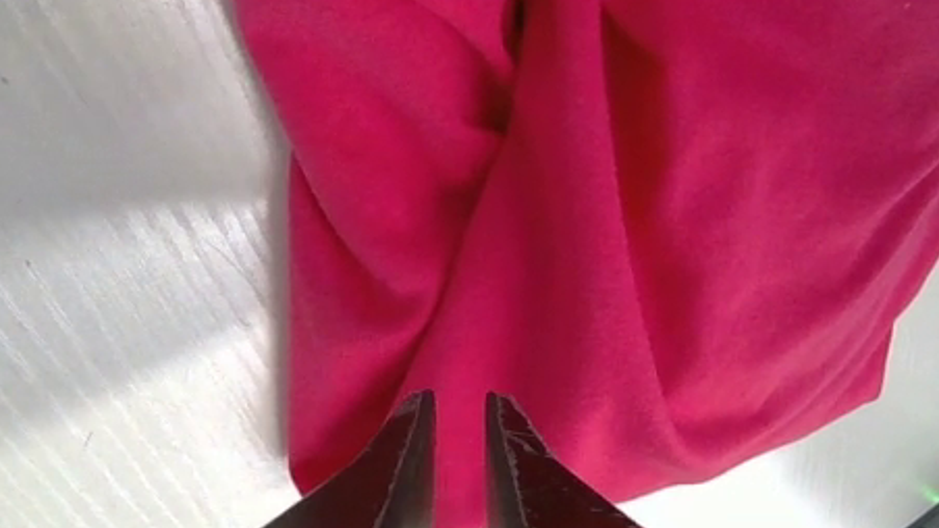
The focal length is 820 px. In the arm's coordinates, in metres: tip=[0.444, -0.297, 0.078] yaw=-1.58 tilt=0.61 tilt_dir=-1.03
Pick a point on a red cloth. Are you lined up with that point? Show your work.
Red cloth: pixel (649, 88)
Spot straight below the gripper: (378, 318)
Offset right in the picture ≈ 0.046 m
Offset up in the picture ≈ 0.049 m
Picture right, in the arm's axes = (cos(yaw), sin(yaw)) = (cos(-1.58), sin(-1.58)) = (-0.009, -1.000)
Picture up, in the arm's axes = (-sin(yaw), cos(yaw)) = (1.000, -0.009)
Move = offset right × picture right + offset up × picture up = 0.046 × (-0.009, -1.000) + 0.049 × (1.000, -0.009) = (0.049, -0.046) m
Target = tip + move = (0.444, -0.297) + (0.049, -0.046) = (0.493, -0.343) m
Distance to move = √(0.049² + (-0.046)²) = 0.067 m
Lined up (within 0.02 m)? 0.067 ≥ 0.02, so no
